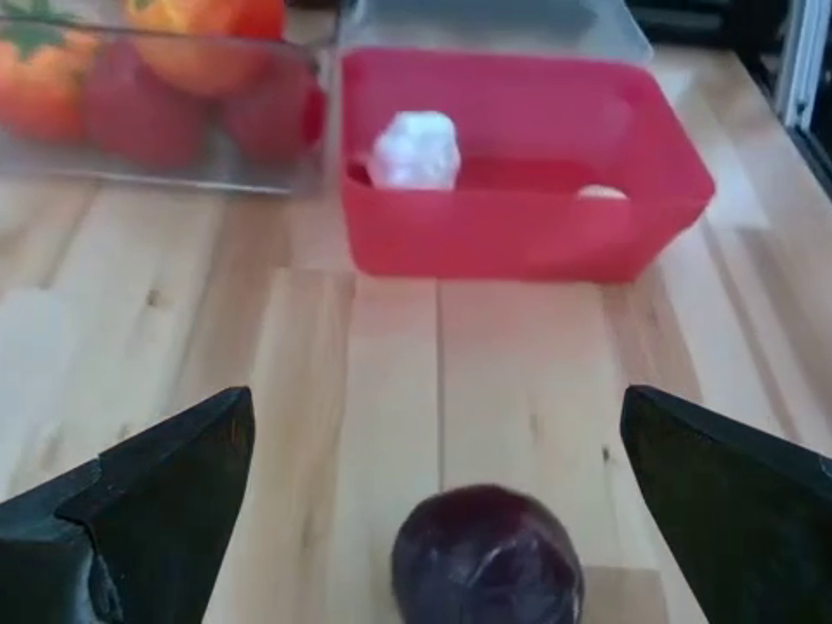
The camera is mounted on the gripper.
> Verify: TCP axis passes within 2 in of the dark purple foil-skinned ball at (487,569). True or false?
False
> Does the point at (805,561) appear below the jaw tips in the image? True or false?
True
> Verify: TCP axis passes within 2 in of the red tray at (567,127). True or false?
False
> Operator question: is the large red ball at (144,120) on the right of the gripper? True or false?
False
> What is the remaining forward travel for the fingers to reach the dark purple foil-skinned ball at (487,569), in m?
0.040 m
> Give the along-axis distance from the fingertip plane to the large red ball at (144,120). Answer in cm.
21.5 cm
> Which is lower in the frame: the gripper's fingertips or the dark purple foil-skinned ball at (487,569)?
The dark purple foil-skinned ball at (487,569)
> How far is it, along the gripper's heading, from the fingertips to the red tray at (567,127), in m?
0.286 m
